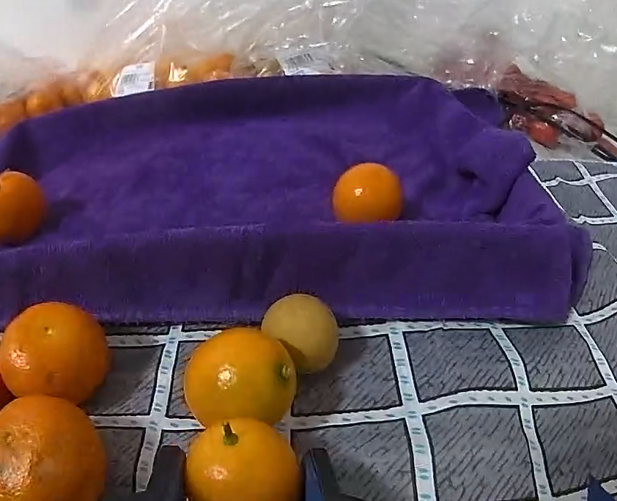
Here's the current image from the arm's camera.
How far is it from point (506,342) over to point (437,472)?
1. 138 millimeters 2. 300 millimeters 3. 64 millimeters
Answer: 3
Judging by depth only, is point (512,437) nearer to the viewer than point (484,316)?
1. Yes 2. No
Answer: 1
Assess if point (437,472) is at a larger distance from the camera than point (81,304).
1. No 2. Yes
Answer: 1
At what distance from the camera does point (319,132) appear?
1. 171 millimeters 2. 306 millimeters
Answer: 2
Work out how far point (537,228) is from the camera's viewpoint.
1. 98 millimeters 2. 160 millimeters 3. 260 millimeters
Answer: 2
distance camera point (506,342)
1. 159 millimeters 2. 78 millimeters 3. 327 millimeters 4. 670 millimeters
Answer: 1
